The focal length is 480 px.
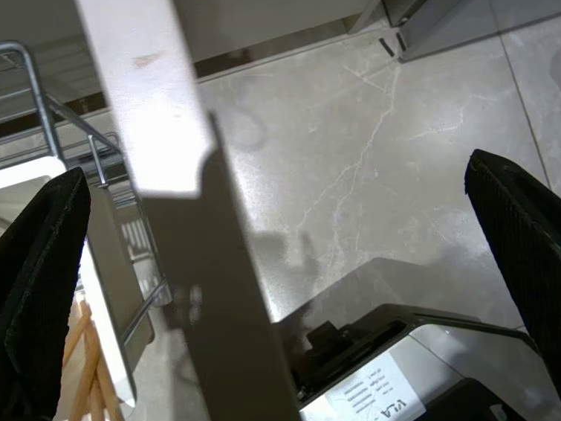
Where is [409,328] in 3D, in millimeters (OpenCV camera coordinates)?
(166, 152, 645)

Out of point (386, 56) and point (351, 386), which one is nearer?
point (351, 386)

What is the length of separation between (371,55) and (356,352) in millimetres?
534

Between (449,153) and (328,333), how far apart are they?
0.402 meters

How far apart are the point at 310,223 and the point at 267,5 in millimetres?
393

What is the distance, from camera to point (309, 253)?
889 mm

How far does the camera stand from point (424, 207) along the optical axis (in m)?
0.913

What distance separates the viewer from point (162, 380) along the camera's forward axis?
0.847 metres

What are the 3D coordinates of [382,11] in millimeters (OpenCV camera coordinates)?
(184, -364, 898)

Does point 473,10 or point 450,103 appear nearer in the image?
point 473,10

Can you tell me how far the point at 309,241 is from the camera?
889 millimetres

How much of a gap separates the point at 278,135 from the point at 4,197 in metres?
0.615

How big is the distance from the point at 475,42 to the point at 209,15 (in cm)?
56.0

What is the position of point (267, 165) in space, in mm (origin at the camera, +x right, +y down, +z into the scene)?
(-25, -81, 877)

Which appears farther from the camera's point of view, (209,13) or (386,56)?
(386,56)

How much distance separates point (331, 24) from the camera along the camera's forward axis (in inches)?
34.60

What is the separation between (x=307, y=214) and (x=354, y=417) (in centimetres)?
36.9

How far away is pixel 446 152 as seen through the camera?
3.014 ft

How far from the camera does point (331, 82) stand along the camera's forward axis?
0.891 meters

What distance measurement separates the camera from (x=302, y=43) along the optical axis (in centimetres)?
87.2

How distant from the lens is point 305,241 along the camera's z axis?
888mm
